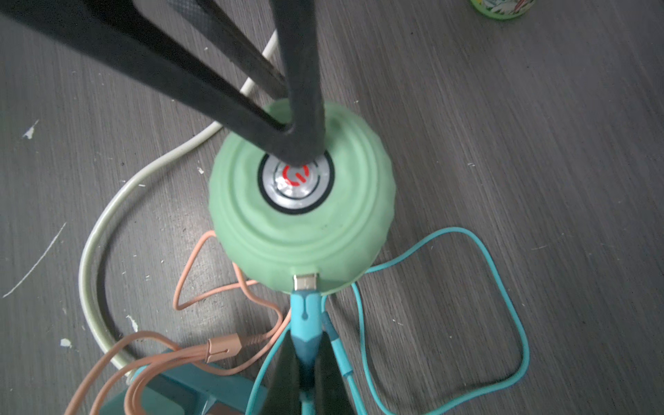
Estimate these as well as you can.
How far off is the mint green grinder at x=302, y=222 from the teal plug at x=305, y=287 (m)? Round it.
0.02 meters.

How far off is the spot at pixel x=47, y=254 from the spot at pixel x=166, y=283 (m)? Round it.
0.12 meters.

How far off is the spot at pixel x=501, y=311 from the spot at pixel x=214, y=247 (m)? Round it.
0.24 meters.

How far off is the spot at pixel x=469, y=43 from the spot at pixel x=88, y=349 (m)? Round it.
0.42 meters.

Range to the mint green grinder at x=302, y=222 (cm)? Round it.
8 centimeters.

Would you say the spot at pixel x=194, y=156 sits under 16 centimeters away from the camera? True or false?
False.

